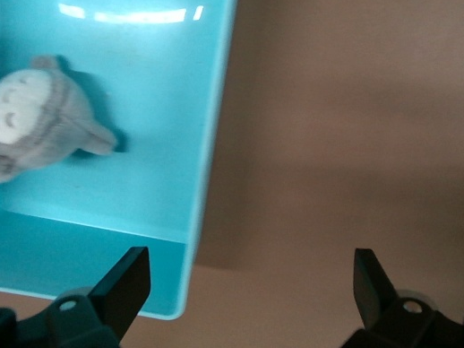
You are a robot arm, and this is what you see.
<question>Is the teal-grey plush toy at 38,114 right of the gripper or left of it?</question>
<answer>Left.</answer>
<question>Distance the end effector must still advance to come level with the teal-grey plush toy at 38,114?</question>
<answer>12.4 centimetres.</answer>
